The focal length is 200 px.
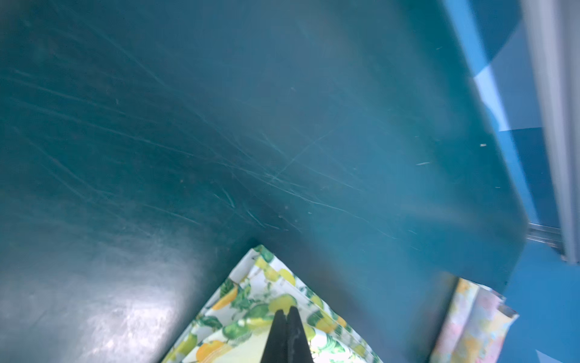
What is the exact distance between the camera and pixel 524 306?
48.1 centimetres

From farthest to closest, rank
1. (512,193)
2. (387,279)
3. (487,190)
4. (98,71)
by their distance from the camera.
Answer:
(512,193)
(487,190)
(387,279)
(98,71)

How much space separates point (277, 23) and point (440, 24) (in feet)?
0.596

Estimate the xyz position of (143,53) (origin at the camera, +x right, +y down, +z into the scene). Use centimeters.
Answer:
(-6.9, -6.1, 9.8)

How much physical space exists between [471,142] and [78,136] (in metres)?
0.390

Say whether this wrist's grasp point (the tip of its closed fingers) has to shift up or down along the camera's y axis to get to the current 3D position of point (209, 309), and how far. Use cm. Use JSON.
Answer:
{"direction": "down", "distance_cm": 2.0}

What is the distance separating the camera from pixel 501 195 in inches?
14.38

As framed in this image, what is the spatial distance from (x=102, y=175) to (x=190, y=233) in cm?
5.0

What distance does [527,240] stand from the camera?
51.0cm

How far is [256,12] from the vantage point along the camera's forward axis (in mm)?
118

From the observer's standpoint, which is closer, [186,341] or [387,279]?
[186,341]

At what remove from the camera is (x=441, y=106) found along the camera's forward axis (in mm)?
224

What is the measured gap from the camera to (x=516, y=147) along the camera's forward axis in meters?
0.327

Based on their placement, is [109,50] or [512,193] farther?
[512,193]

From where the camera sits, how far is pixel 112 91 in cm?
9.4

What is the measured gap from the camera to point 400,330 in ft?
0.887

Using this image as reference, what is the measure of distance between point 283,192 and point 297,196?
0.040 feet

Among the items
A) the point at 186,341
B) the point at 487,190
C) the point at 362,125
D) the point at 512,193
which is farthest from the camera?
the point at 512,193

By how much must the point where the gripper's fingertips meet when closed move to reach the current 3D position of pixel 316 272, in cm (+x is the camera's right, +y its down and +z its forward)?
(2.5, 1.8, 8.2)

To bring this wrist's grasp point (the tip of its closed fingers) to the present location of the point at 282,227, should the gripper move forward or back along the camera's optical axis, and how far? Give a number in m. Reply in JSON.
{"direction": "forward", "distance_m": 0.057}

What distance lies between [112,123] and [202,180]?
47mm

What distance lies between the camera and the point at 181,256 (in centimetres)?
12.2

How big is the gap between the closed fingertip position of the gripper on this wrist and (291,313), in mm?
8

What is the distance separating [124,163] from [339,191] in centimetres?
14.6

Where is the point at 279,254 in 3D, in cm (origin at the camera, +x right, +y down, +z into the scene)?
(-0.6, 4.7, 15.6)

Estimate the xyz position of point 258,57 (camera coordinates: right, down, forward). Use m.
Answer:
(-0.018, -0.074, 0.123)

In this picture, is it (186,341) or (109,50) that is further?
(186,341)
